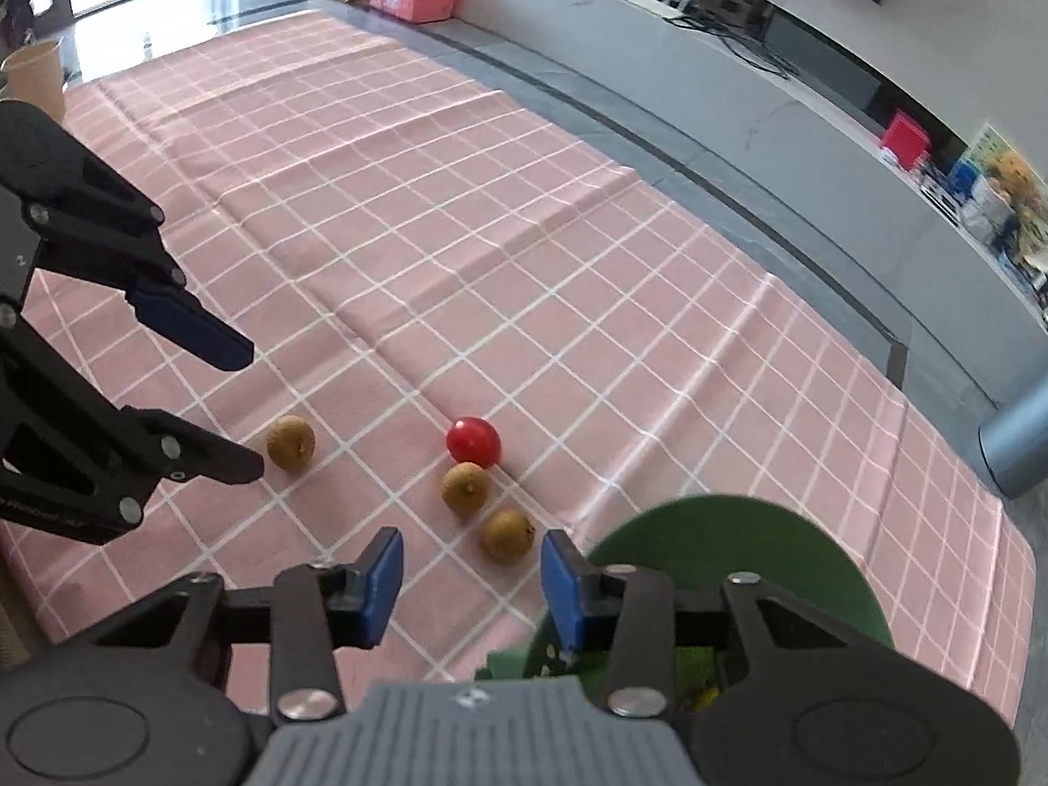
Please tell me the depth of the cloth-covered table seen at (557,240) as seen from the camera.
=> 16.6 in
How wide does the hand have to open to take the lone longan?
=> 1.0 in
